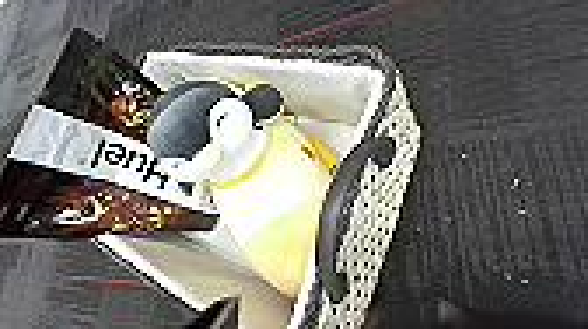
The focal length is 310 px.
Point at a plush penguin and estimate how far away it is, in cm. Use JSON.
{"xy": [222, 138], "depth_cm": 27.4}
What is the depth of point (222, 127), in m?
0.27
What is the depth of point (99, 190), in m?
0.39
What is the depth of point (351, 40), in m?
0.49
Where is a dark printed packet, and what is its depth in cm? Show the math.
Position in the image: (85, 187)
Edge pixels: (108, 47), (108, 229)
Size in pixels = 229 - 47 = 182 px
Actual size ≈ 22.4 cm
Depth = focal length * actual size / size in pixels = 310 * 22.4 / 182 = 38.2 cm
